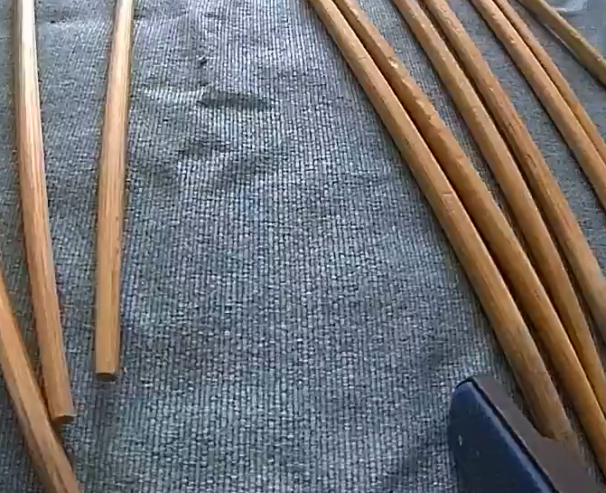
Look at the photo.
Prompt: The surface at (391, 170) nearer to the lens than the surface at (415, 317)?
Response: No.

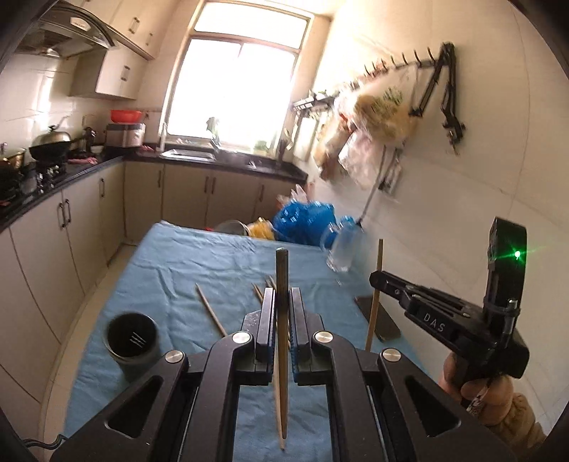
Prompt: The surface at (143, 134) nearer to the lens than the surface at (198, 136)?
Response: Yes.

